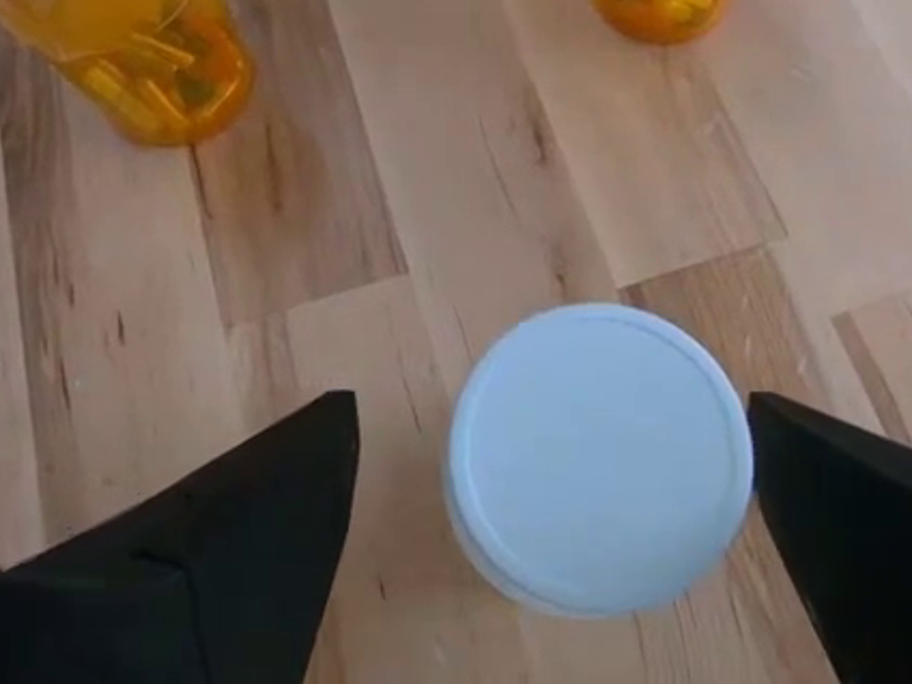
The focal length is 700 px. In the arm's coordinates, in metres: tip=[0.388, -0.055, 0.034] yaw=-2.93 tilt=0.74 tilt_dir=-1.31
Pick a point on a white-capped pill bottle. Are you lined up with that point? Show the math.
White-capped pill bottle: pixel (599, 457)
Where the gripper would land if lowered straight down: (563, 416)
Gap right in the picture ≈ 0.003 m
Gap up in the picture ≈ -0.011 m
Picture right, in the arm's axes = (cos(yaw), sin(yaw)) = (cos(-2.93), sin(-2.93)) = (-0.978, -0.210)
Picture up, in the arm's axes = (-sin(yaw), cos(yaw)) = (0.210, -0.978)
Move = gap right × picture right + gap up × picture up = 0.003 × (-0.978, -0.210) + (-0.011) × (0.210, -0.978) = (-0.005, 0.010) m
Target = tip + move = (0.388, -0.055) + (-0.005, 0.010) = (0.383, -0.045) m
Length of the move = √((-0.005)² + 0.010²) = 0.011 m
Lined up (within 0.02 m)? 0.011 < 0.02, so yes
